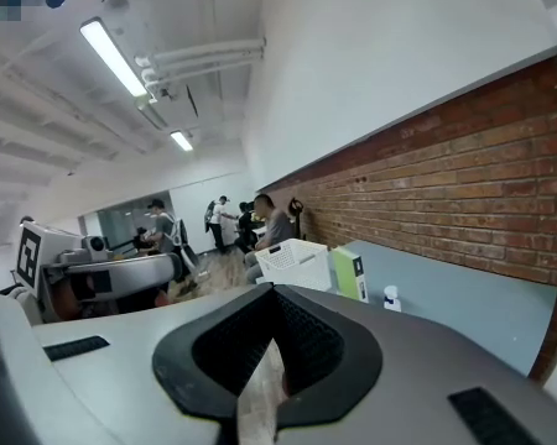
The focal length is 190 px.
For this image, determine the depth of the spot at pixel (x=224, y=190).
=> 5.09 m
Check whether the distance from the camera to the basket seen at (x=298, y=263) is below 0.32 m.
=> no
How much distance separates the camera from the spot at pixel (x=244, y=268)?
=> 3.58 m
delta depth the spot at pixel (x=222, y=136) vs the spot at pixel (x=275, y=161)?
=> 2.26 m
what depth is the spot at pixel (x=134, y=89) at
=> 1.47 m
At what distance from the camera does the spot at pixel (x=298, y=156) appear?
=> 1.62 m
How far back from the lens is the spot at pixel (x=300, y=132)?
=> 1.44 m
